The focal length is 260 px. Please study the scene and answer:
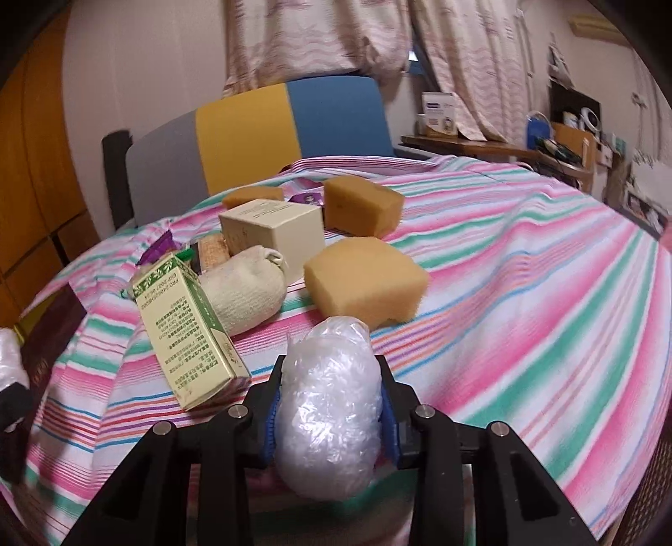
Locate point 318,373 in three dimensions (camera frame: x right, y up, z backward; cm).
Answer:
(-0.4, -2.6, -8.3)

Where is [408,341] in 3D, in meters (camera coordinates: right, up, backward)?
(0.044, -0.027, -0.138)

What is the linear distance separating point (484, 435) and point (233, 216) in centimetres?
23.1

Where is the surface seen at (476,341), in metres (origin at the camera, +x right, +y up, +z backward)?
(0.081, -0.026, -0.124)

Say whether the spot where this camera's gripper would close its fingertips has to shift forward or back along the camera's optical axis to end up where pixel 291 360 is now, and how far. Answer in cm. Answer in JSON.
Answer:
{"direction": "back", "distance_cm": 3.4}

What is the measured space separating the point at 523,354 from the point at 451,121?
1217 mm

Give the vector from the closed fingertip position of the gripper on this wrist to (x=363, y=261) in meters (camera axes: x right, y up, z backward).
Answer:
(0.018, 0.055, -0.019)

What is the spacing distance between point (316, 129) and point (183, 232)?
69.9 cm

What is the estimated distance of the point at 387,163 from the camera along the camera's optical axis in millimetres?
529

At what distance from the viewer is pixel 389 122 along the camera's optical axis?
1104mm

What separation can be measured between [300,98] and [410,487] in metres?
1.086

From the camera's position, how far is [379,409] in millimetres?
85

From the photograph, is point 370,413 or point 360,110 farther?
point 360,110

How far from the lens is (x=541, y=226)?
226mm

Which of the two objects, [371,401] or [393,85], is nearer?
[371,401]

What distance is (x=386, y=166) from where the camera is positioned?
52.9 cm

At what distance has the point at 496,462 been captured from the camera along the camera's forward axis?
0.155 ft

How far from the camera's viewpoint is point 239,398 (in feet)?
0.394

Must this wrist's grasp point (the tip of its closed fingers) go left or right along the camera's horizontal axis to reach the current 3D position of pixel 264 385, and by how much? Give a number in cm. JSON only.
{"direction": "left", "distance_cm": 2.5}

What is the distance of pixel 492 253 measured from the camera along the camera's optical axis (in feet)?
0.621

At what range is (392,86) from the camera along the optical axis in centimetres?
98.5

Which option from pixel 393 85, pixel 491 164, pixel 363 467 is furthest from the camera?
pixel 393 85

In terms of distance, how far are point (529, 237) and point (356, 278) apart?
197 millimetres

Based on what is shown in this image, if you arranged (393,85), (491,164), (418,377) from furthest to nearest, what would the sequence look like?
(393,85) → (491,164) → (418,377)

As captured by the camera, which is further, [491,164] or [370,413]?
[491,164]

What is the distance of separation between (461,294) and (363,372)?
0.113 metres

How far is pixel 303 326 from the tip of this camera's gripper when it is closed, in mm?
40
